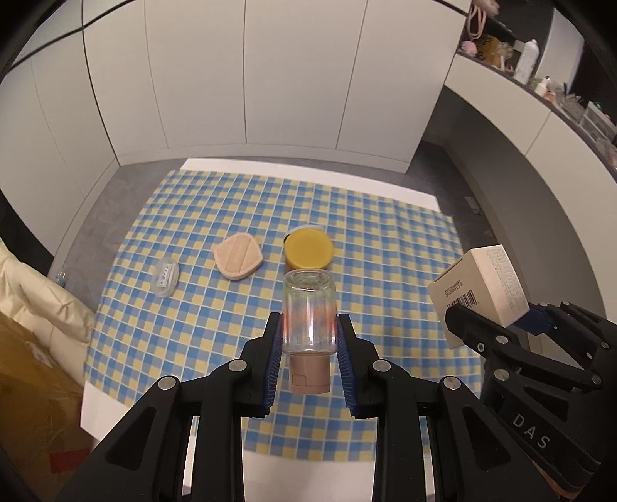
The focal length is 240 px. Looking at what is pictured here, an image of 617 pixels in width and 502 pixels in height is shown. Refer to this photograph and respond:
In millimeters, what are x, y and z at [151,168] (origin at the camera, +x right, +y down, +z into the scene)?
(-897, -533, 1074)

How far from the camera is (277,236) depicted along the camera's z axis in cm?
34.4

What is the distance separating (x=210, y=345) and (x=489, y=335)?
0.890 ft

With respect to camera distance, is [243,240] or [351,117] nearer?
[243,240]

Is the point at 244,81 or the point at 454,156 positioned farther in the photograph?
the point at 454,156

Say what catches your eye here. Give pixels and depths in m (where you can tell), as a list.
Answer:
- checkered cloth [386, 251]: 0.350 m
- yellow-lidded jar [309, 249]: 0.264 m
- cream cushion [42, 301]
- beige powder puff [237, 257]: 0.298 m
- small clear case [166, 276]
- white table [386, 185]: 0.437 m

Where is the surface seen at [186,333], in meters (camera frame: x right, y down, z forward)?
(-0.148, 0.089, 0.254)

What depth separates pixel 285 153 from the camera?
1158 millimetres

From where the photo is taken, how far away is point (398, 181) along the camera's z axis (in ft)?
3.94

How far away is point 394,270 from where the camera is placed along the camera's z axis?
33.4 cm

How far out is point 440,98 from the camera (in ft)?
3.99

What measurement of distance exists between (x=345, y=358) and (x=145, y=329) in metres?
0.28

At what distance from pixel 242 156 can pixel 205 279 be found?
1.07 meters

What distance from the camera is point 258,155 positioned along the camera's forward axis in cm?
116.3

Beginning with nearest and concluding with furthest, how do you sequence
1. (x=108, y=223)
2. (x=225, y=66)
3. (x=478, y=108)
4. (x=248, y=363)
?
(x=248, y=363) < (x=478, y=108) < (x=225, y=66) < (x=108, y=223)

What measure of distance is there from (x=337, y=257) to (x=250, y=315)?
0.476ft

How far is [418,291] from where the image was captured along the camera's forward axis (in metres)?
0.32

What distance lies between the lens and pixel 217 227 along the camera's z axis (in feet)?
1.12
